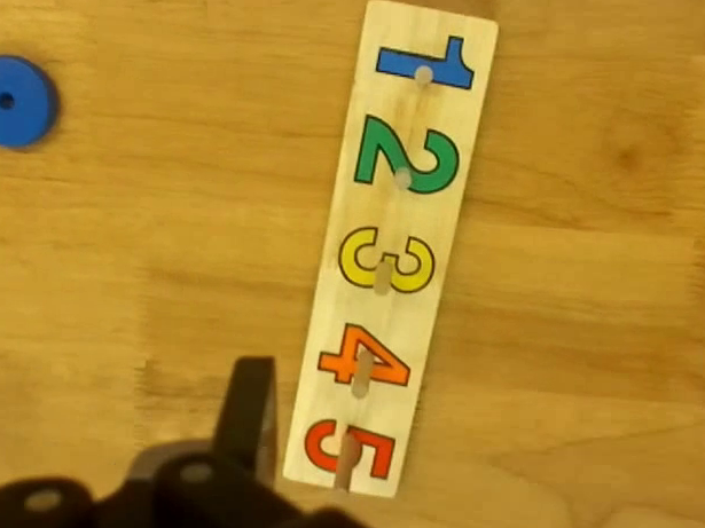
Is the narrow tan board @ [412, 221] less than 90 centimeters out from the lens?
yes
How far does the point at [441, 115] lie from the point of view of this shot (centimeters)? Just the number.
35.4
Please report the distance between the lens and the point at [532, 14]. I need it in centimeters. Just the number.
34.7
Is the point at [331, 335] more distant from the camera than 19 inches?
no
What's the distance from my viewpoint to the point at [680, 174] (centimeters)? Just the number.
35.7
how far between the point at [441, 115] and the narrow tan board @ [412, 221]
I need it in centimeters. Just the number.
4.7
